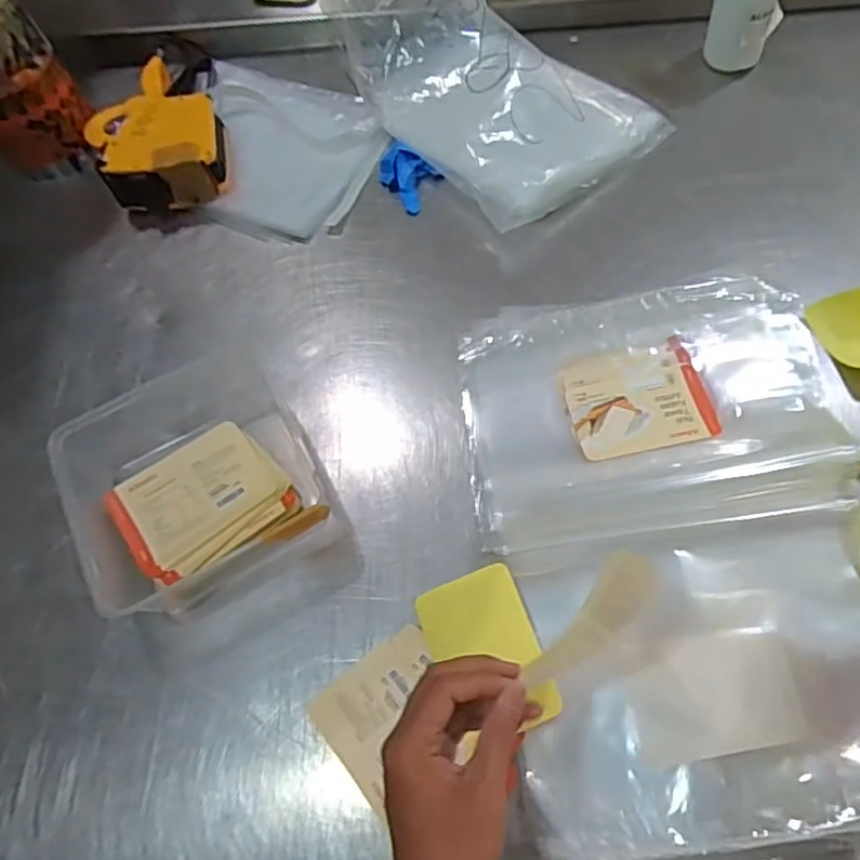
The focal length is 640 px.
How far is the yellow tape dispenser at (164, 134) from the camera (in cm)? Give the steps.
Opposite edges: (117, 103), (212, 201)
Actual span ≈ 16.6 cm
Span in the image = √((212 - 117)² + (201 - 103)²) = 136 px
Distance = focal length × actual span / span in the image = 640 × 16.6 / 136 = 78.1 cm
